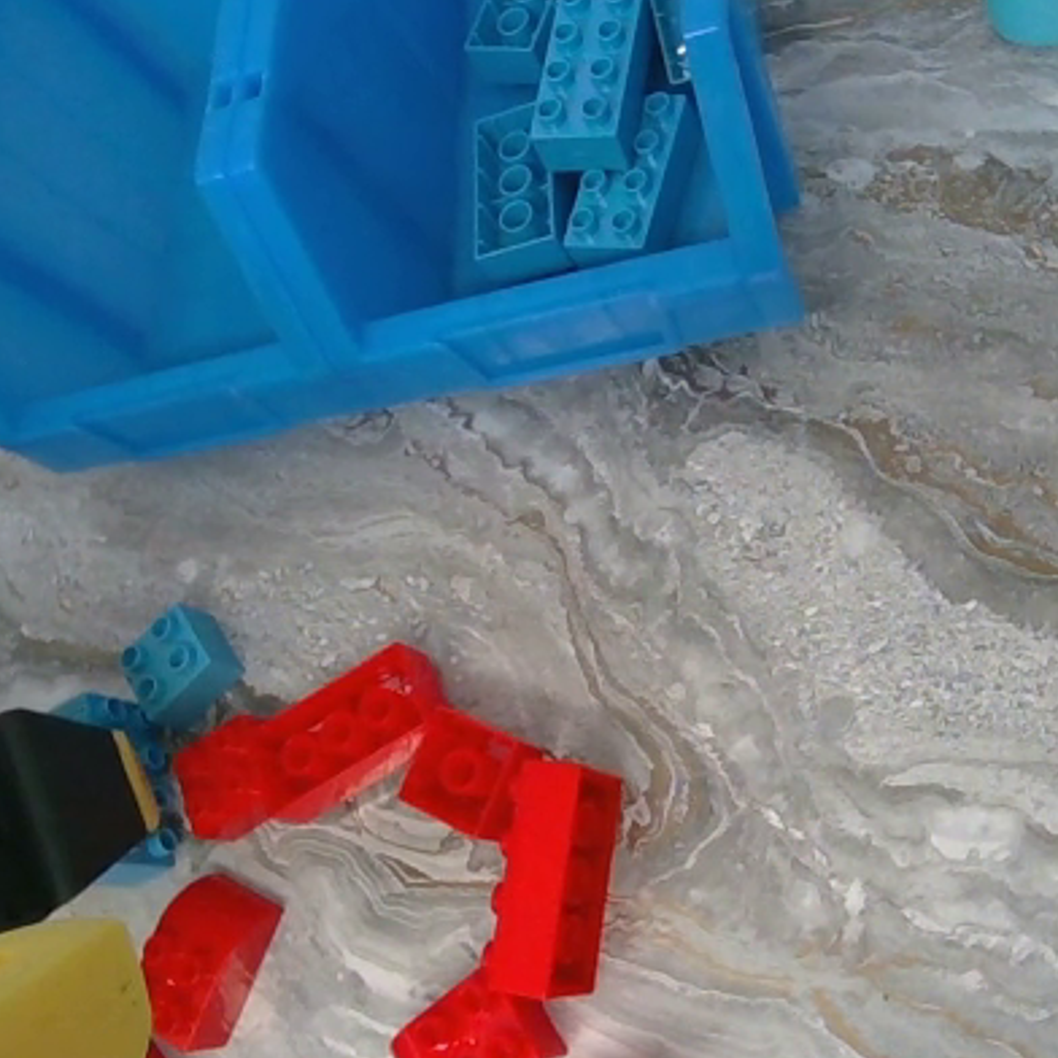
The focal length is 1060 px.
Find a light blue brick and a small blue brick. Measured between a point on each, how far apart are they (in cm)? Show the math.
Light blue brick: at (627, 209), depth ≈ 36.1 cm
Small blue brick: at (184, 665), depth ≈ 37.2 cm
Difference across the image ≈ 22.3 cm
Depth difference = 37.2 − 36.1 = 1.1 cm
Total distance = √(difference across the image² + depth difference²) = √(22.3² + 1.1²) = 22.3 cm
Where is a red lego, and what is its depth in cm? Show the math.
Location: (206, 948)
Edge pixels: (151, 940), (252, 985)
Span in pixels = √((252 − 151)² + (985 − 940)²) = 111 px
Actual span ≈ 3.6 cm
Depth = focal length × actual span / span in pixels = 1060 × 3.6 / 111 = 34.4 cm
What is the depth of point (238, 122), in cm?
31.5
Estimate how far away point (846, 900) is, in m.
0.293
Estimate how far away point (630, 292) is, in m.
0.315
